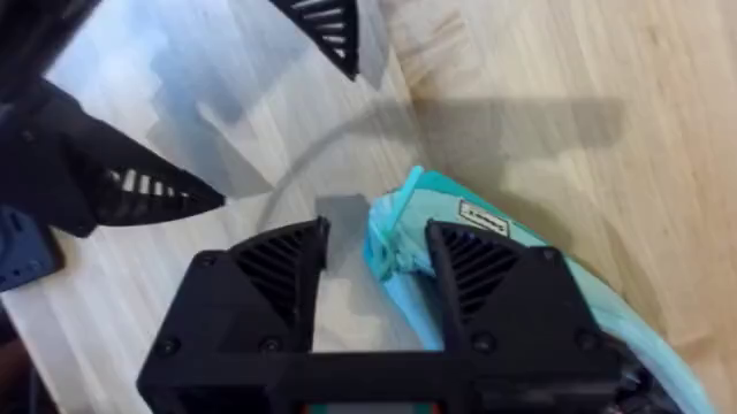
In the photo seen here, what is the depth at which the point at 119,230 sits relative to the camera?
12.55 inches

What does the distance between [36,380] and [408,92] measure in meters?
0.391

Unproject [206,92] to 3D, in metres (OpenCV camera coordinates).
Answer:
(-0.115, -0.075, 0.290)

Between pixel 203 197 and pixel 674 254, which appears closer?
pixel 203 197

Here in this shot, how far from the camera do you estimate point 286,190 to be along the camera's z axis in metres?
0.296

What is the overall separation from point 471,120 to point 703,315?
0.659 ft

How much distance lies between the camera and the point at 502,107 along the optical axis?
0.267 metres

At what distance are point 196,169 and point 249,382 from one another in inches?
9.17

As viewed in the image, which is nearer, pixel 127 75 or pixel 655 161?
pixel 655 161

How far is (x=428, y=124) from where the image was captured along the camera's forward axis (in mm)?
275

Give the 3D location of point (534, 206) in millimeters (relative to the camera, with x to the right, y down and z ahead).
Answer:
(106, 3, 276)

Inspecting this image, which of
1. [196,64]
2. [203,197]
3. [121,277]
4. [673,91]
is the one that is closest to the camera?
[203,197]

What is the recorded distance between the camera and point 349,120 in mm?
281

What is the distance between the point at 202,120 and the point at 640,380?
32.6 cm

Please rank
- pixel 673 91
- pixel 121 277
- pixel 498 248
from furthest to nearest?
pixel 121 277, pixel 673 91, pixel 498 248

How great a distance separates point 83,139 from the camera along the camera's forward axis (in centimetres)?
18.3

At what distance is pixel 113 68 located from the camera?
0.967 feet

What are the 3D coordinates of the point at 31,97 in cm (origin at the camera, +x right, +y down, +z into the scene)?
(-13.7, -4.2, 16.9)

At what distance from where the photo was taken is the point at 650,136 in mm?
259

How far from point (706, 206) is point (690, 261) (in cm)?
3.7

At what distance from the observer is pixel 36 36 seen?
0.485 ft

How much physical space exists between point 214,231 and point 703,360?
350mm
